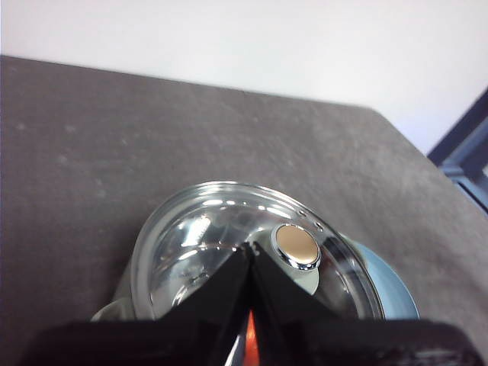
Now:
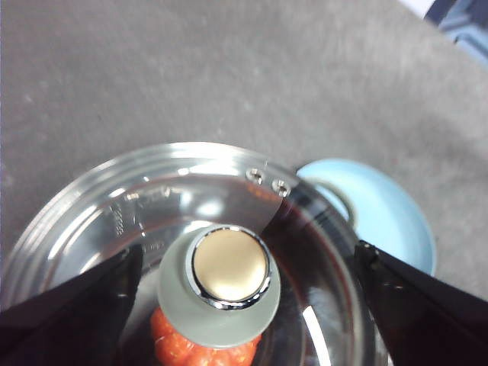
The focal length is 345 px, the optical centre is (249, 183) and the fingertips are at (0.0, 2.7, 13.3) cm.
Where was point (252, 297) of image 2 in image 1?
[311, 265]
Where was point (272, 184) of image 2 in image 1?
[313, 222]
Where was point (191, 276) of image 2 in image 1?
[275, 245]
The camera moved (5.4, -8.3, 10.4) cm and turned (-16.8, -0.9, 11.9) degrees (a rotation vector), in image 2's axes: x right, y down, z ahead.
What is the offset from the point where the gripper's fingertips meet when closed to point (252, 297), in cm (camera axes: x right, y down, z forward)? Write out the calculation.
Match in image 1: (311, 265)
Lens distortion: small
Corrected for the turn = (311, 265) rotated by (16.8, 0.9, -11.9) degrees = (320, 148)
Shift in y = 148 - 297 = -149 px
Pixels from centre = 148 - 183 = -35 px
Depth = (focal length * move down - pixels from centre * move ahead) / shift = (345 * (-8.3) - (-35) * 10.4) / (-149) = (-2863.5 - (-364)) / (-149) = -2499.5 / (-149) = 16.8 cm
Right of the camera = (x - centre x) * depth / focal length = (252 - 249) * 16.8 / 345 = 0.1 cm
Down from the camera = (y - centre y) * depth / focal length = (297 - 183) * 16.8 / 345 = 5.6 cm
From the fingertips = (right, down, depth) - fingertips = (0.1, 5.6, 16.8) - (0.0, 2.7, 13.3) = (0.1, 2.9, 3.5) cm
Between the fingers? no
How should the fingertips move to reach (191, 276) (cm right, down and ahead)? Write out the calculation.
Match in image 1: (275, 245)
Lens distortion: small
Corrected for the turn = (275, 245) rotated by (16.8, 0.9, -11.9) degrees = (282, 137)
Shift in y = 137 - 276 = -139 px
Pixels from centre = 137 - 183 = -46 px
Depth = (focal length * move down - pixels from centre * move ahead) / shift = (345 * (-8.3) - (-46) * 10.4) / (-139) = (-2863.5 - (-478.4)) / (-139) = -2385.1 / (-139) = 17.2 cm
Right of the camera = (x - centre x) * depth / focal length = (191 - 249) * 17.2 / 345 = -2.9 cm
Down from the camera = (y - centre y) * depth / focal length = (276 - 183) * 17.2 / 345 = 4.6 cm
From the fingertips = (right, down, depth) - fingertips = (-2.9, 4.6, 17.2) - (0.0, 2.7, 13.3) = (-2.9, 1.9, 3.9) cm
Between the fingers? no
